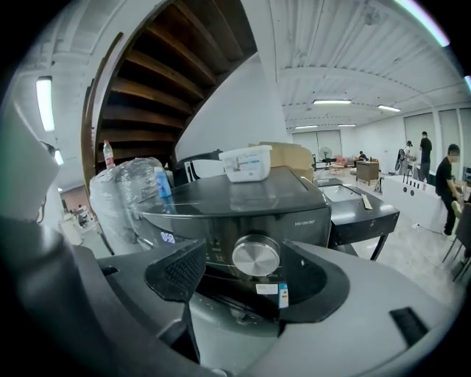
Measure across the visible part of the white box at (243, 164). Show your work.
Actual size ≈ 14.6 cm
Endpoints: (223, 166), (270, 162)
Apparent size = sqrt((270 - 223)^2 + (166 - 162)^2) = 47 px
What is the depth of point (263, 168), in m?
0.30
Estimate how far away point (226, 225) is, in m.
0.15
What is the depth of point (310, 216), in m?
0.12
